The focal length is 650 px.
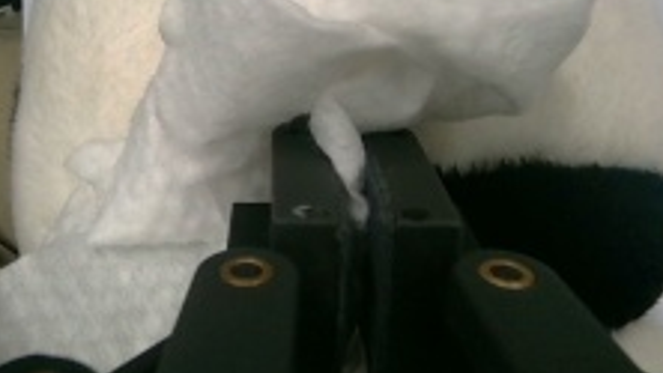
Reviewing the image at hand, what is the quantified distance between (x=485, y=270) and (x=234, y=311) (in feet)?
0.091

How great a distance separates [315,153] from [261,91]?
12mm

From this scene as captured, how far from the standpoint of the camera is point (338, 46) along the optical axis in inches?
3.38

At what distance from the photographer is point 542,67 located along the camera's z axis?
0.093 meters

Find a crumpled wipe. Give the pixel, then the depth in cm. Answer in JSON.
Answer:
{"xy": [386, 31], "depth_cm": 8.6}

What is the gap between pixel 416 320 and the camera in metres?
0.079

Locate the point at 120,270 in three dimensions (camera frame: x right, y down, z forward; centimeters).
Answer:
(-3.1, 1.2, 9.6)

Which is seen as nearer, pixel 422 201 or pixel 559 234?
pixel 422 201

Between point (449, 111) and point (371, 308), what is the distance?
0.039 metres

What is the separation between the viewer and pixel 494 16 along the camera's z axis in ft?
0.286

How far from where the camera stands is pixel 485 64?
0.301 ft

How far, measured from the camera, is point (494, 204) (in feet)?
0.411

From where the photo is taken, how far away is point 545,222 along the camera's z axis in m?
0.128

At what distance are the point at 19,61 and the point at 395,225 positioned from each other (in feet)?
1.086

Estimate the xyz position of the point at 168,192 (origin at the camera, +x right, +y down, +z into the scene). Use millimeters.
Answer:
(-24, 1, 96)

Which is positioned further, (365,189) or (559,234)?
(559,234)

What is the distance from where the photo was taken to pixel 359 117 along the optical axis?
97 mm
